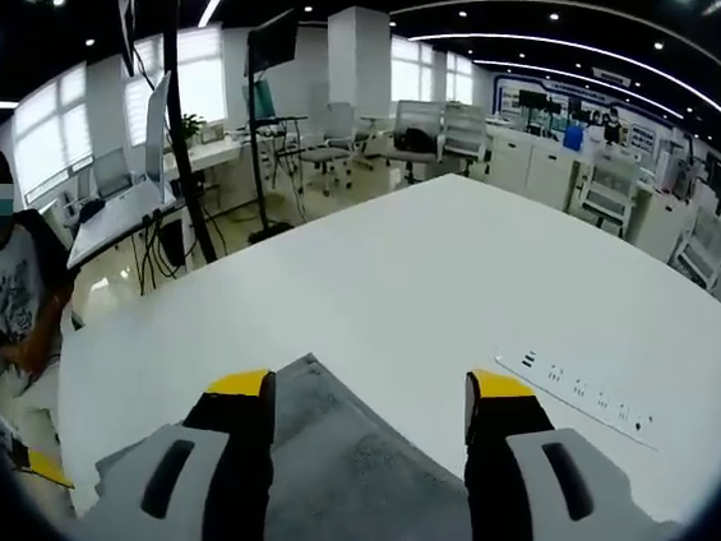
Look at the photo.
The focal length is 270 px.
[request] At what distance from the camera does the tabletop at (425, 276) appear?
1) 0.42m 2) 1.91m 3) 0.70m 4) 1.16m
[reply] 1
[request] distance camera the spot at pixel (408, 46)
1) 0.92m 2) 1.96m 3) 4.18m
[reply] 3
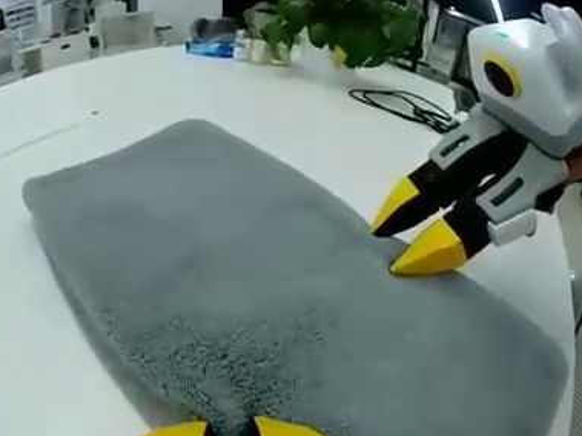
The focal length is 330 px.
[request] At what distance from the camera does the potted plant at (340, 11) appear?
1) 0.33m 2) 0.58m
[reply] 2
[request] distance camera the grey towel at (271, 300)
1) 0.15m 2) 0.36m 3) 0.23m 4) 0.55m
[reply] 1
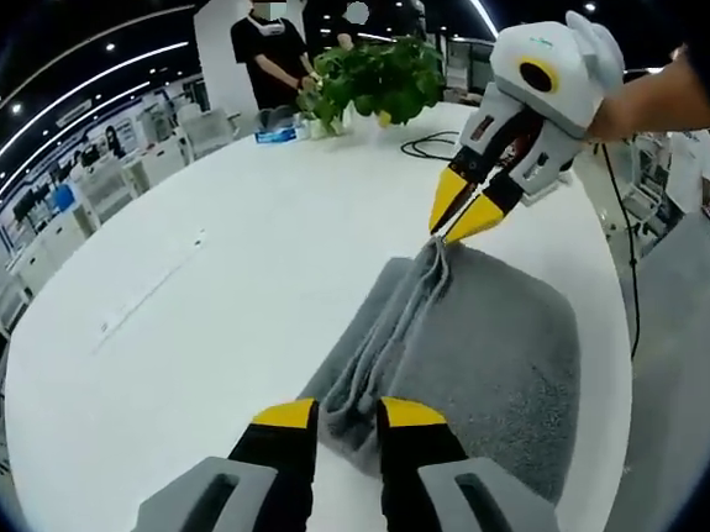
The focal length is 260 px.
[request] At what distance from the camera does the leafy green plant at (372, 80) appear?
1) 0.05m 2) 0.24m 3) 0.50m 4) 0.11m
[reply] 3
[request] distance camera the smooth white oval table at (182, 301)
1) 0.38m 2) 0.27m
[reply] 2
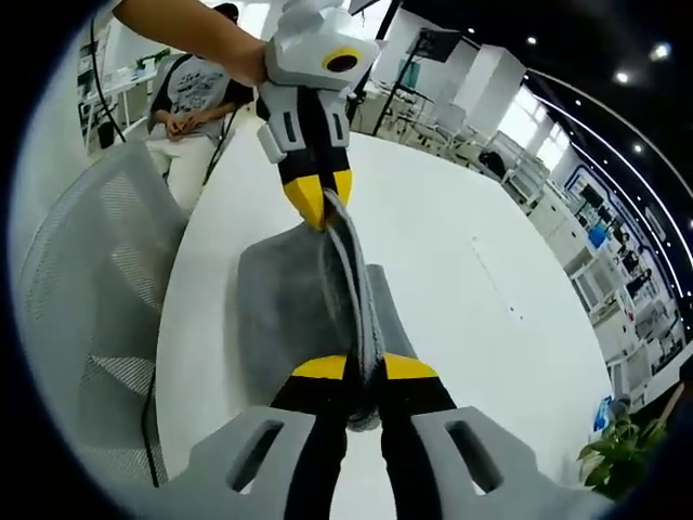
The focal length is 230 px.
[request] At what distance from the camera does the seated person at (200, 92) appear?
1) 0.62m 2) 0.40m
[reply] 1
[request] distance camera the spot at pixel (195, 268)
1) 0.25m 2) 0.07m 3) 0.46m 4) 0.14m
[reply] 1
